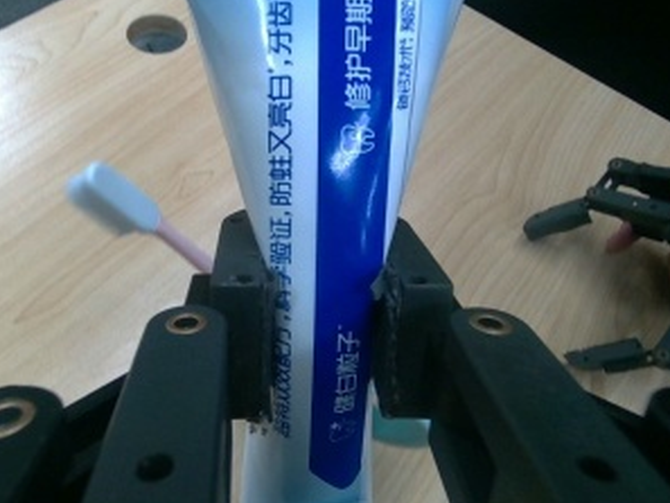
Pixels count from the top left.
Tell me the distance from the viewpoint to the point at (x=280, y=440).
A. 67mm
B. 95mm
B
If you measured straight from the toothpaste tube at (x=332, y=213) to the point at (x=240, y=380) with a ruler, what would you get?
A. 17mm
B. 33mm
B
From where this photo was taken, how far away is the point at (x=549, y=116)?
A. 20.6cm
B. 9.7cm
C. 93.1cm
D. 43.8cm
D
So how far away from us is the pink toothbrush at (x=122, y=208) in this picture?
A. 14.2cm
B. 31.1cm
A
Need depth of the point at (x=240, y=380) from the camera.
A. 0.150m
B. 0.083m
B
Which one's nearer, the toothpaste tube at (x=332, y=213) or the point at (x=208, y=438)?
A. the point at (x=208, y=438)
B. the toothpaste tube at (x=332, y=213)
A
